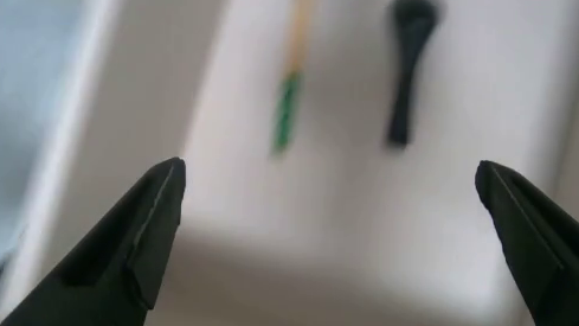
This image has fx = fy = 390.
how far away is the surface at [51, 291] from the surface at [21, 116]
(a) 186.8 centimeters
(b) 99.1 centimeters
b
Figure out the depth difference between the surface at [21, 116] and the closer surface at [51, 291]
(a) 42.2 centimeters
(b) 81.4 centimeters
b
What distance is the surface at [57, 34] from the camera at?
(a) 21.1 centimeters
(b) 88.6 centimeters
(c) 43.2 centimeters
b
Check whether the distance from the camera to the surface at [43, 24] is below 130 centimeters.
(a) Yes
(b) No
a
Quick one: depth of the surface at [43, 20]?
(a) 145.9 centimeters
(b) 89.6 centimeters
b
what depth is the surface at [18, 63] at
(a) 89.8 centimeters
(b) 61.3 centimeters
a
